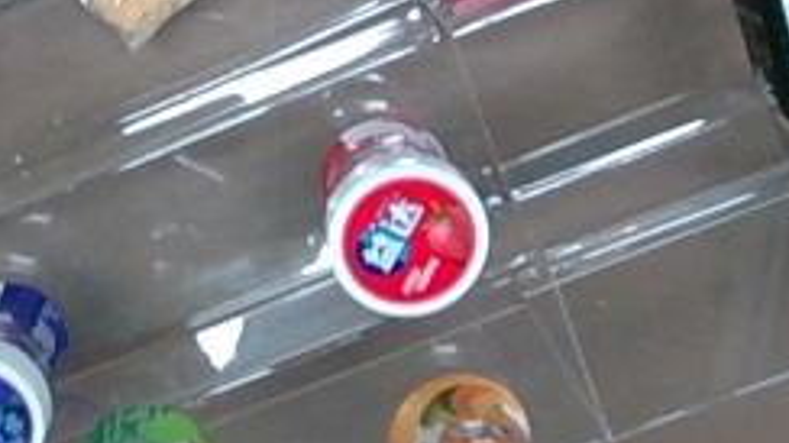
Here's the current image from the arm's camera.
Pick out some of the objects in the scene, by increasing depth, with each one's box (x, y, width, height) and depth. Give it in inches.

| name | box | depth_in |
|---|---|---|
| small round-lidded bottle | [320, 116, 168, 201] | 16.5 |
| white round object | [327, 149, 165, 168] | 16.7 |

